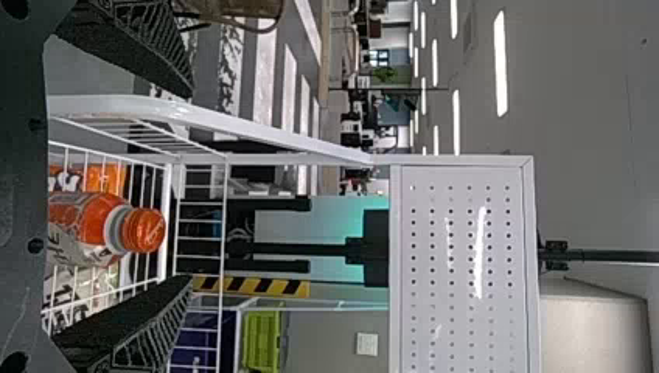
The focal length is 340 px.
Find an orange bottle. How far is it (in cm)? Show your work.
Location: (101, 229)
Opposite edges: (106, 193), (106, 266)
Apparent span = 266 - 193 = 73 px
Real span ≈ 6.2 cm
Distance = focal length · real span / apparent span = 340 · 6.2 / 73 = 28.9 cm
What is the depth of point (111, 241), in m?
0.273
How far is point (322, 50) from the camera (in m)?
6.914
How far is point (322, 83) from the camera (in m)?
6.743
